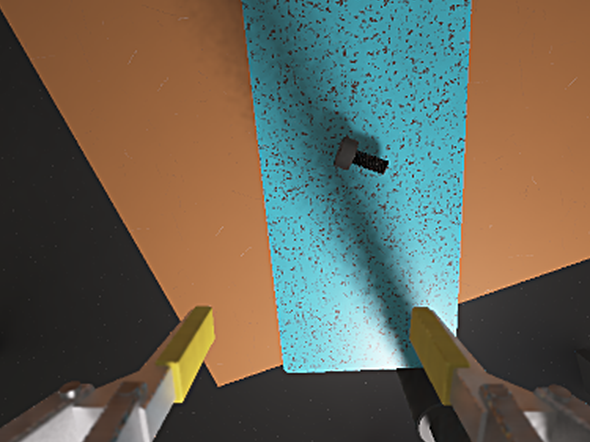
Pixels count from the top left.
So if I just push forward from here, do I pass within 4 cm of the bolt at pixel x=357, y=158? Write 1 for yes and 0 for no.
0
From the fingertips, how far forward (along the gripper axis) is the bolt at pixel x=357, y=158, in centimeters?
30.2 cm.
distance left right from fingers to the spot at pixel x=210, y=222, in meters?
0.144 m to the left.
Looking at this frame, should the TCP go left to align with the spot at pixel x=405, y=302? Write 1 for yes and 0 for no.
0
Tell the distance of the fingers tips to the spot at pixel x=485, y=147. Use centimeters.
40.3 cm.
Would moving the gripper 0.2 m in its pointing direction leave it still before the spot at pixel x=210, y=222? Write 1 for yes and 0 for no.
1
